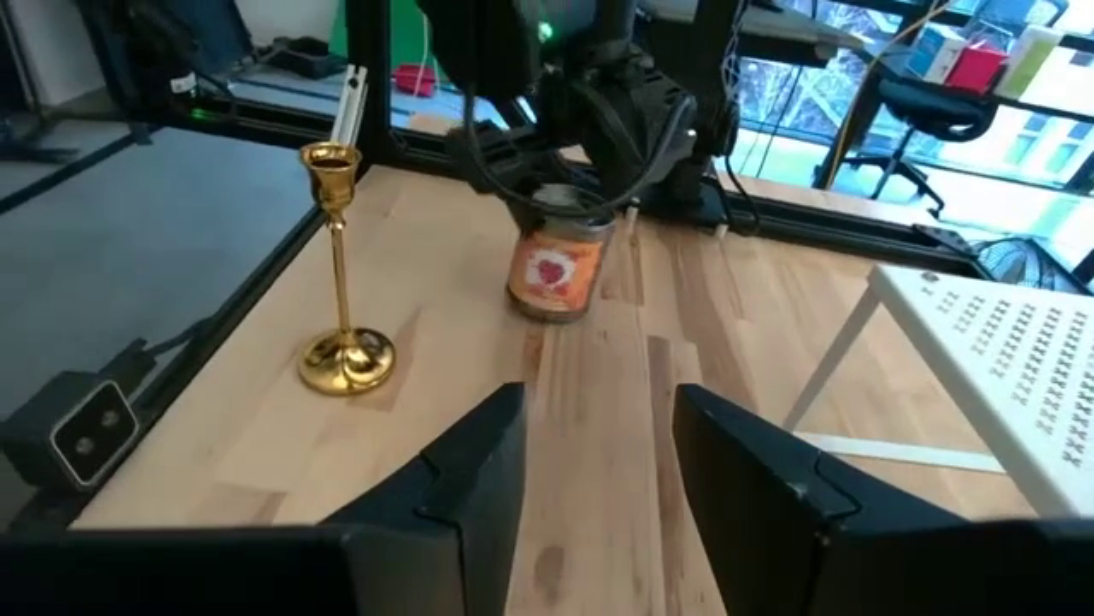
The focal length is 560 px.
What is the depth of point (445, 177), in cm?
65.2
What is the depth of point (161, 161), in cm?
217.9
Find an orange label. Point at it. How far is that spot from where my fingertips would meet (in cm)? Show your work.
Where the fingertips would meet: pixel (611, 402), depth ~ 10.9 cm
Orange label: pixel (552, 272), depth ~ 44.1 cm
Ahead = object depth - fingertip depth = 44.1 - 10.9 = 33.2 cm
Right of the fingertips ~ -1.4 cm
Down from the fingertips ~ -4.6 cm
Distance = sqrt(ahead**2 + right**2 + down**2) = sqrt(33.2**2 + (-1.4)**2 + (-4.6)**2) = 33.5 cm
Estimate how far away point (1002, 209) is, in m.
3.156
